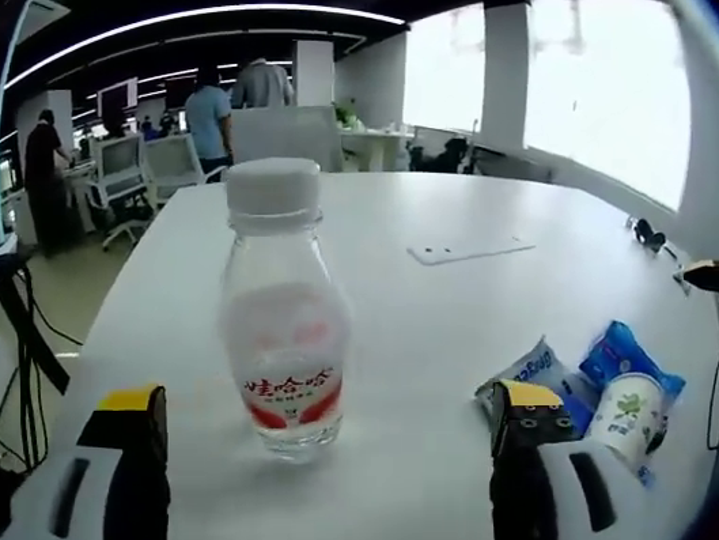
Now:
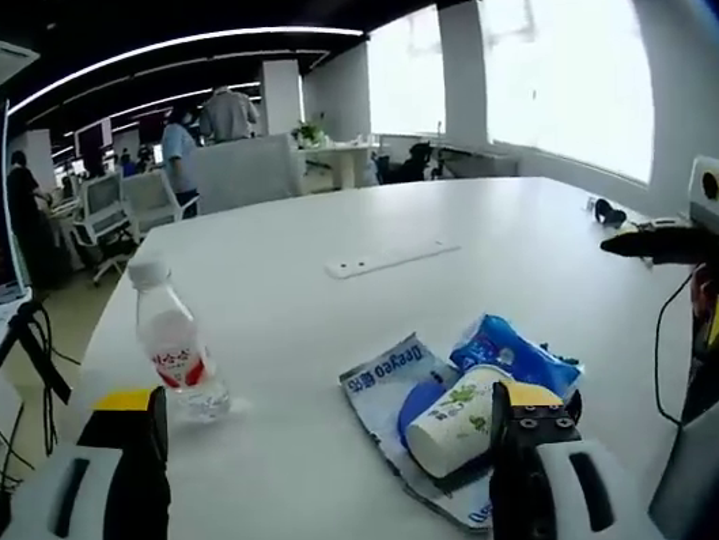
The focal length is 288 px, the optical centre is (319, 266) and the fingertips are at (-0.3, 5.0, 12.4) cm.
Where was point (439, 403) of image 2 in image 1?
[610, 415]
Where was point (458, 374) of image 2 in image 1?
[586, 384]
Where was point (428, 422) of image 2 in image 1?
[612, 437]
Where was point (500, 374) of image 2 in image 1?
[655, 385]
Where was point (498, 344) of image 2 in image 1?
[619, 355]
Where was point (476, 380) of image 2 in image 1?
[635, 389]
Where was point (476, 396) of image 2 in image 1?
[641, 407]
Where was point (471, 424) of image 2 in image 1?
[643, 435]
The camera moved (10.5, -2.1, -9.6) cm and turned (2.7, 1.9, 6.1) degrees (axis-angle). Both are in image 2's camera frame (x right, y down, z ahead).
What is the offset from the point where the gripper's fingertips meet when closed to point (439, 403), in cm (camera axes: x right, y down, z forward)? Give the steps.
Match in image 1: (610, 415)
Lens distortion: too large to triangulate
Depth ≈ 18.8 cm
Right of the camera ≈ 9.1 cm
Down from the camera ≈ 10.4 cm
Offset = (right, down, depth) - fingertips = (9.1, 10.4, 18.8) - (-0.3, 5.0, 12.4) = (9.4, 5.4, 6.4) cm
Between the fingers? no
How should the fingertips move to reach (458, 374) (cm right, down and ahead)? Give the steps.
Match in image 1: (586, 384)
Lens distortion: too large to triangulate
Depth ≈ 26.1 cm
Right of the camera ≈ 14.5 cm
Down from the camera ≈ 11.2 cm
Offset = (right, down, depth) - fingertips = (14.5, 11.2, 26.1) - (-0.3, 5.0, 12.4) = (14.8, 6.2, 13.7) cm
Between the fingers? no
